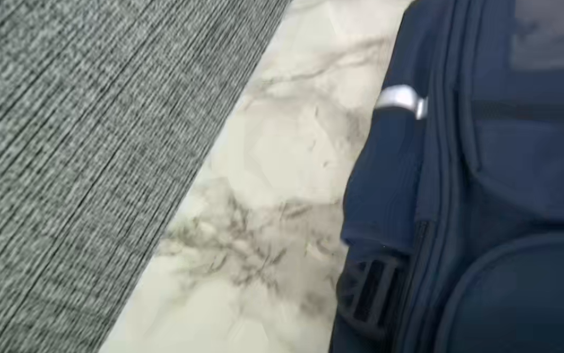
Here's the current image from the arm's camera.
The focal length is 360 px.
**Question:** Camera-wise, the spot at (182, 148) or the spot at (185, 282), which is closer?
**Answer:** the spot at (185, 282)

**Question:** How far apart, point to point, are the spot at (41, 41) and the spot at (74, 46)?
**Answer:** 18 millimetres

**Question:** What's the depth to the spot at (50, 140)?
**Answer:** 278 millimetres

**Question:** Compute the depth of the spot at (288, 111) in camera coordinates.
**Answer:** 293 millimetres

**Question:** At what distance from the camera does the spot at (74, 46) appear?
**Answer:** 284 millimetres

**Question:** What's the straight distance from the spot at (50, 140) over to the spot at (110, 108)?
**Answer:** 44 millimetres

